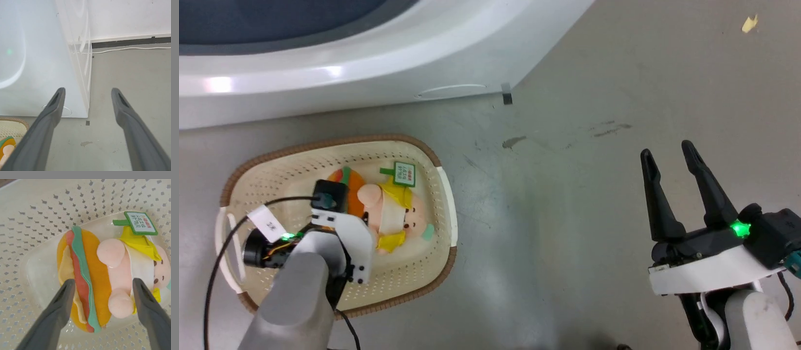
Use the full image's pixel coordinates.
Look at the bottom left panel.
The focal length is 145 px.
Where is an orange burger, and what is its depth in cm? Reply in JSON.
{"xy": [91, 272], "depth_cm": 17.4}
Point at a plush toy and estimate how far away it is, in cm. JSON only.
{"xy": [108, 278], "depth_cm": 18.1}
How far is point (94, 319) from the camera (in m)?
0.179
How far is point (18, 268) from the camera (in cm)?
23.9
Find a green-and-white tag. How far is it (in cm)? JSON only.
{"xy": [140, 222], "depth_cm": 20.4}
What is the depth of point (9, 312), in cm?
21.1
